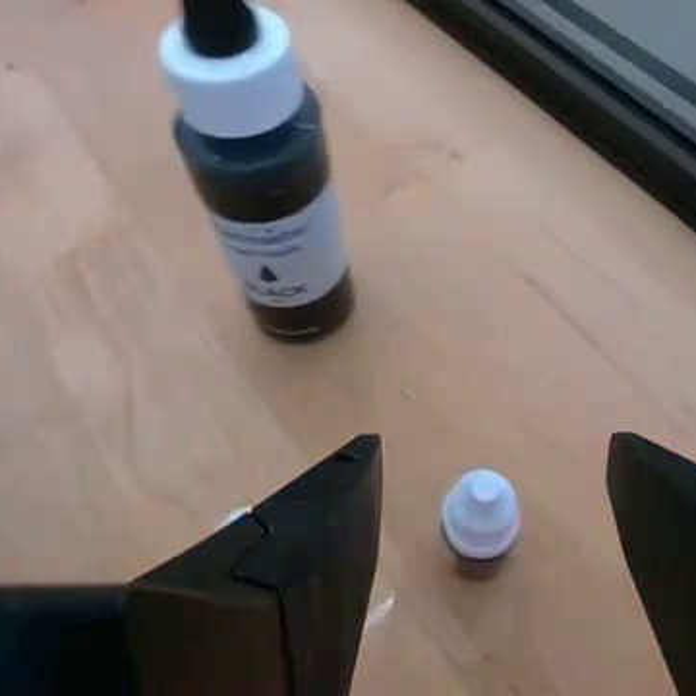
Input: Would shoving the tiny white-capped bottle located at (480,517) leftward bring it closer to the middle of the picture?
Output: yes
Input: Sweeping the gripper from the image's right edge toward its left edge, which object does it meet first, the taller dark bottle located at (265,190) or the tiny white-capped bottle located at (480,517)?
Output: the tiny white-capped bottle
